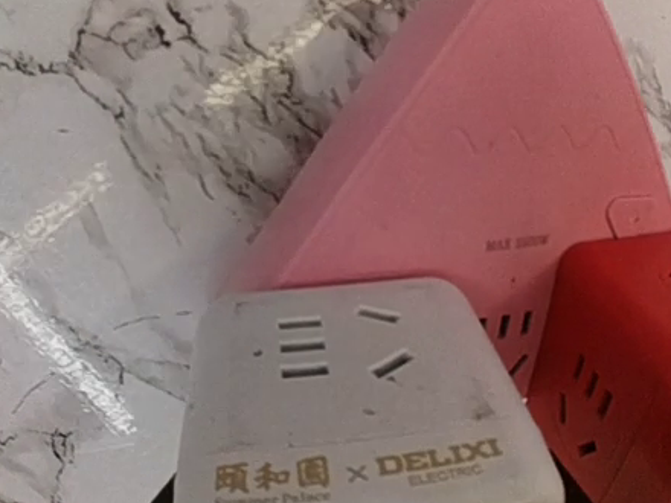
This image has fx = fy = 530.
the pink strip located at (x=513, y=124) camera range (millimetres) ... 99
the white cube plug located at (x=360, y=429) depth estimate (millimetres) ... 71
depth to the spot at pixel (x=281, y=351) (millimetres) ... 86
the spot at pixel (x=67, y=69) depth (from camera) (millimetres) ... 124
the spot at pixel (x=435, y=439) range from camera (millimetres) ... 68
the spot at pixel (x=577, y=52) z distance from camera (millimetres) ... 95
closer: the spot at pixel (x=343, y=297) or the spot at pixel (x=162, y=80) ... spot at pixel (x=343, y=297)
